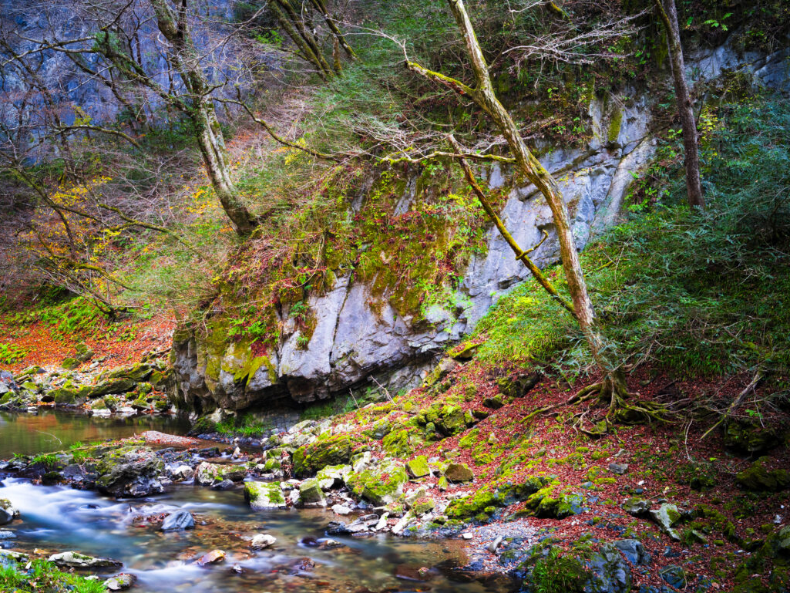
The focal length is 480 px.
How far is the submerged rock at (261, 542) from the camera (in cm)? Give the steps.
Endpoints: (250, 540), (274, 542)
Actual size ≈ 27.7 cm
Size in pixels = sqrt((274 - 250)^2 + (542 - 540)^2) = 24 px
Depth = focal length * actual size / size in pixels = 480 * 27.7 / 24 = 554.0 cm
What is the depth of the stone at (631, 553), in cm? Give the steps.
Endpoints: (621, 539), (645, 564)
Actual size ≈ 28.7 cm
Size in pixels = sqrt((645 - 621)^2 + (564 - 539)^2) = 35 px
Depth = focal length * actual size / size in pixels = 480 * 28.7 / 35 = 393.6 cm
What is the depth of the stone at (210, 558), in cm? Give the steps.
Endpoints: (195, 563), (225, 552)
Actual size ≈ 33.6 cm
Size in pixels = sqrt((225 - 195)^2 + (563 - 552)^2) = 32 px
Depth = focal length * actual size / size in pixels = 480 * 33.6 / 32 = 504.0 cm
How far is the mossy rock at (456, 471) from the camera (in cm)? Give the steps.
Endpoints: (443, 473), (473, 473)
Actual size ≈ 37.4 cm
Size in pixels = 473 - 443 = 30 px
Depth = focal length * actual size / size in pixels = 480 * 37.4 / 30 = 598.4 cm
